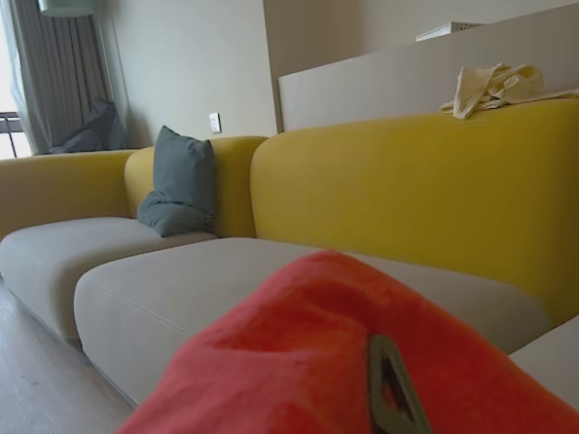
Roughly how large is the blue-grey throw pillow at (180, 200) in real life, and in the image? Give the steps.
Actual size ≈ 31.5 cm
Edges: (172, 236), (196, 140)
Size in pixels = √((196 − 172)² + (236 − 140)²) = 99 px
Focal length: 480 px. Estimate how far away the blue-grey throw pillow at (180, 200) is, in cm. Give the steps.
Distance from the camera = focal length × actual size ÷ size in pixels = 480 × 31.5 ÷ 99 = 152.7 cm
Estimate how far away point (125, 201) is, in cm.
225.8
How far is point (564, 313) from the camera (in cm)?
84.0
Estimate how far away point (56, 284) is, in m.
1.34
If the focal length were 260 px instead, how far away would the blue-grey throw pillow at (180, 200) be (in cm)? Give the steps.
Distance from the camera = focal length × actual size ÷ size in pixels = 260 × 31.5 ÷ 99 = 82.7 cm
